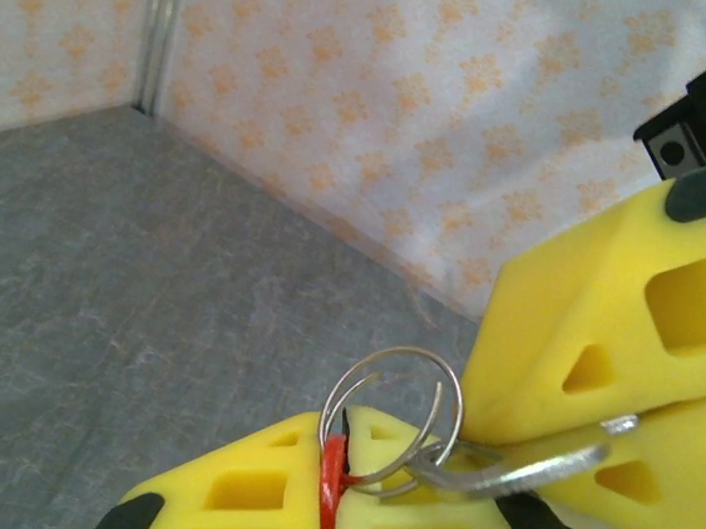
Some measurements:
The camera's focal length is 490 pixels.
In this picture, how far from the camera is the spot at pixel <115, 444>? No need to be exact. 15 in
which is deeper the silver key located at <534, 470> or the spot at pixel <129, 335> The spot at pixel <129, 335>
Am I right that the spot at pixel <479, 247> is closer to the camera than the spot at pixel <90, 430>, or not? No
Estimate the camera's range to the spot at pixel <696, 100>. No need to be exact. 4 in
